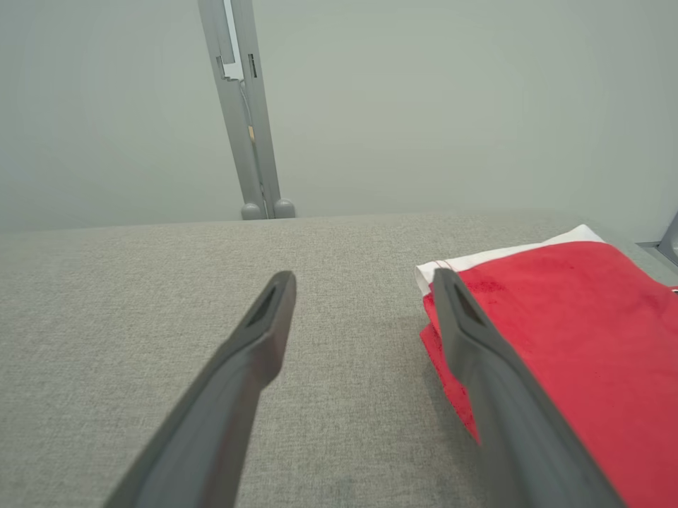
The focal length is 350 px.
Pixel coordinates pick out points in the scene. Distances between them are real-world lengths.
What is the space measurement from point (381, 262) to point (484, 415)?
251 millimetres

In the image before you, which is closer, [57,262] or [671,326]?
[671,326]

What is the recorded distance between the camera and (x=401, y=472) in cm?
17.4

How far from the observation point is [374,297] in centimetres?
27.8

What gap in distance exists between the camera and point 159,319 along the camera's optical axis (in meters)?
0.264

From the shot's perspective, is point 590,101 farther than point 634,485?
Yes

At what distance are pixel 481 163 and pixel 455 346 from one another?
0.677 m

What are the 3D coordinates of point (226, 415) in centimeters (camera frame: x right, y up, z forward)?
(-2.1, -3.0, 6.6)

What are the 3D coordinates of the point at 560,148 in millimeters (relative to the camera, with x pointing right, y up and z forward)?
(436, 208, 661)

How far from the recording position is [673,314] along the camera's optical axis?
180 millimetres

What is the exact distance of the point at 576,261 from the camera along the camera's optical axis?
0.625ft

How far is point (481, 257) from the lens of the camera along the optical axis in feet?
0.683

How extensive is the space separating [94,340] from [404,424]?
221mm

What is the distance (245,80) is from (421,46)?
0.298 meters

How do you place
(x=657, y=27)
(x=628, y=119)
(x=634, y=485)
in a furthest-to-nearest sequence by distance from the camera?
(x=628, y=119)
(x=657, y=27)
(x=634, y=485)

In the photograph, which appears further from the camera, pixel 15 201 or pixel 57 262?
pixel 15 201

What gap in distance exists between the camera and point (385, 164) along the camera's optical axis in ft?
2.221

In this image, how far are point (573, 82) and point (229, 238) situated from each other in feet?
2.115

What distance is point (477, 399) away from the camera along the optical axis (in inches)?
2.88

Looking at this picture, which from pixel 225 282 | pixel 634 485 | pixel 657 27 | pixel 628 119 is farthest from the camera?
pixel 628 119

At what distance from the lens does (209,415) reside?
0.212ft

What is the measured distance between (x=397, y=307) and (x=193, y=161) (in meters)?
0.551

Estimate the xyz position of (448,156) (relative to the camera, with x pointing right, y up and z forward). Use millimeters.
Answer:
(215, 190, 669)
